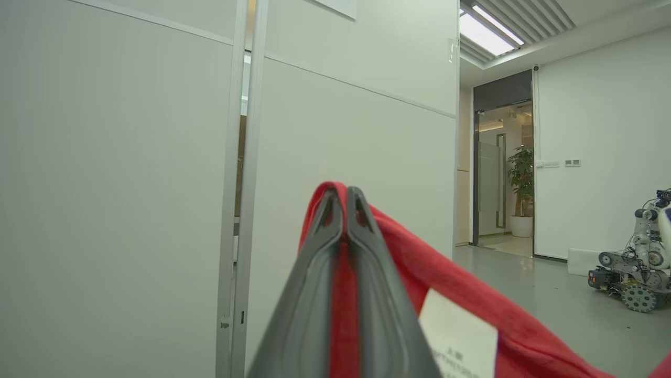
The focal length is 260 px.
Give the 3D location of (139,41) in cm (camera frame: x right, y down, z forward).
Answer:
(-45.7, -32.4, 57.5)

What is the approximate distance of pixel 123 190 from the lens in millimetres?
566

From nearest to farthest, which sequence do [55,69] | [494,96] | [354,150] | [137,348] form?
[55,69], [137,348], [354,150], [494,96]

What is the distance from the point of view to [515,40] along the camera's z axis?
3012 mm

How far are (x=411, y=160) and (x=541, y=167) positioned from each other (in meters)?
3.23

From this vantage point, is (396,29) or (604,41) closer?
(396,29)

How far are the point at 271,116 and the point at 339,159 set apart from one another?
0.27m

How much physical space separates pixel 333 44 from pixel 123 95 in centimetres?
62.6

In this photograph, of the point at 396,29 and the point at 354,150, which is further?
the point at 396,29

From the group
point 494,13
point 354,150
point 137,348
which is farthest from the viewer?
point 494,13

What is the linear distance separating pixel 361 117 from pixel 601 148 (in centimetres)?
343.1

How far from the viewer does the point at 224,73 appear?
0.68 meters

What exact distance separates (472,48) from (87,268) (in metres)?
4.01

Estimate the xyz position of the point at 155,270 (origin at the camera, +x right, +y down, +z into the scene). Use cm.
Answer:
(-43.1, 21.7, 59.9)

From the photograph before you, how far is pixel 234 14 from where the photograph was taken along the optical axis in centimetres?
69.0

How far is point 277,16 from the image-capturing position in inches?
29.75

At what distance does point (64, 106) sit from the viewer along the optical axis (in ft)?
1.65

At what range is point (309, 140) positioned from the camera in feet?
2.70

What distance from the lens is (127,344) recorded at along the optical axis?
564 mm

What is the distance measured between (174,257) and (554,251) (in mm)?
4029

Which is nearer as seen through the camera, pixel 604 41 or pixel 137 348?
pixel 137 348

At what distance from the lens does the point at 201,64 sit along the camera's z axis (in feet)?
2.13

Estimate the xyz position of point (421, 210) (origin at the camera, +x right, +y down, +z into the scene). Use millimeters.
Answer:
(380, 133, 1123)
